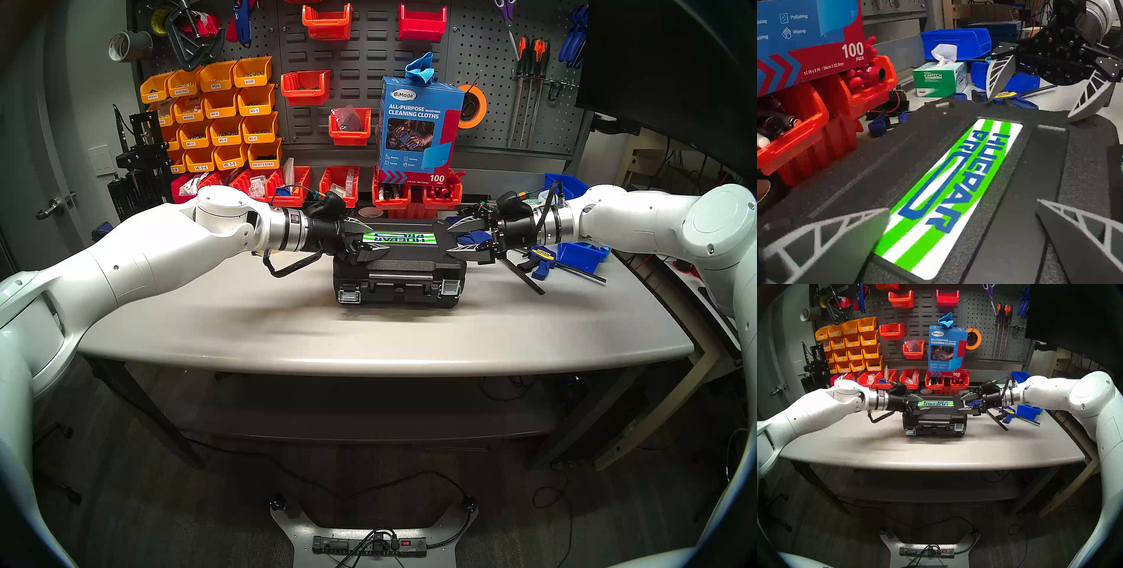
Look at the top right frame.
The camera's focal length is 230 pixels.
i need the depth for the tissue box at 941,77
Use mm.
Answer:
approximately 598 mm
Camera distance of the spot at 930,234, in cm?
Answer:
approximately 10.6 cm
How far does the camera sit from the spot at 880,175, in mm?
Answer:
approximately 150 mm
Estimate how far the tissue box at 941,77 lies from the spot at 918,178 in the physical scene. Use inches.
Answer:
approximately 19.4 in
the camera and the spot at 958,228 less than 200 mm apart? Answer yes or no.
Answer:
yes
